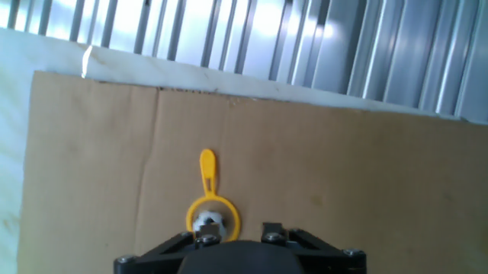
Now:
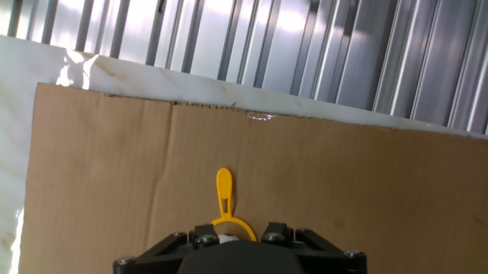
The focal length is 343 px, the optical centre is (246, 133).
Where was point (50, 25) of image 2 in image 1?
[46, 18]
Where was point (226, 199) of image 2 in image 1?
[209, 179]
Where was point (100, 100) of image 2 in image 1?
[91, 86]
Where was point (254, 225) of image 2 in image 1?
[236, 202]
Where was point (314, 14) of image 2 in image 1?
[290, 4]
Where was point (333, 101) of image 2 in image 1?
[309, 86]
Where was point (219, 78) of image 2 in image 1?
[202, 65]
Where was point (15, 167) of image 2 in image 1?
[13, 150]
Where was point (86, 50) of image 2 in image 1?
[79, 41]
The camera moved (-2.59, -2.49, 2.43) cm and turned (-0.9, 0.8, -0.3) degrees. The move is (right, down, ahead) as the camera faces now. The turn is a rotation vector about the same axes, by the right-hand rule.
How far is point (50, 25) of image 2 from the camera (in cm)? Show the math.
In image 1: (46, 18)
Lens distortion: small
Corrected for the turn = (46, 18) rotated by (0.9, -0.8, 0.3) degrees = (39, 10)
Parallax in y = 10 - 25 = -15 px
Pixels from centre = 10 - 133 = -123 px
Depth = (focal length * move down - pixels from centre * move ahead) / parallax = (343 * (-2.49) - (-123) * 2.43) / (-15) = (-854.07 - (-298.89)) / (-15) = -555.18 / (-15) = 37.0 cm
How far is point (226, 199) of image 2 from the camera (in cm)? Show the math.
In image 1: (209, 179)
Lens distortion: small
Corrected for the turn = (209, 179) rotated by (0.9, -0.8, 0.3) degrees = (204, 173)
Parallax in y = 173 - 199 = -26 px
Pixels from centre = 173 - 133 = 40 px
Depth = (focal length * move down - pixels from centre * move ahead) / parallax = (343 * (-2.49) - 40 * 2.43) / (-26) = (-854.07 - 97.2) / (-26) = -951.27 / (-26) = 36.6 cm
